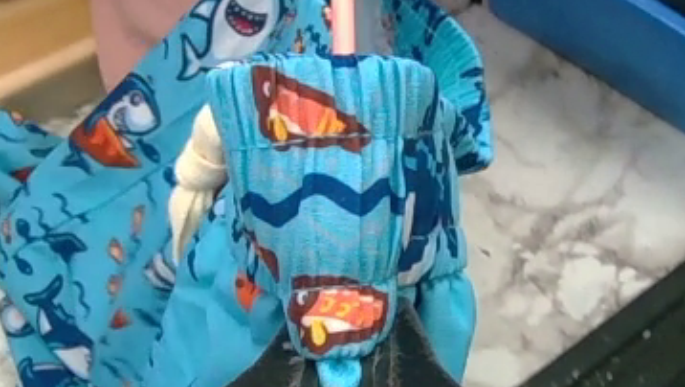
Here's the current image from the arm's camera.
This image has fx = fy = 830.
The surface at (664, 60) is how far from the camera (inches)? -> approx. 24.8 in
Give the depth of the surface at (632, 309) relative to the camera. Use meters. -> approx. 0.624 m
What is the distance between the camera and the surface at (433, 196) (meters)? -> approx. 0.134 m
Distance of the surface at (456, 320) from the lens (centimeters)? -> approx. 15.7 cm
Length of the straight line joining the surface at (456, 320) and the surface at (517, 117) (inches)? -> approx. 21.6 in
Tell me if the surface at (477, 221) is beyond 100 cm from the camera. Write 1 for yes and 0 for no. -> 0
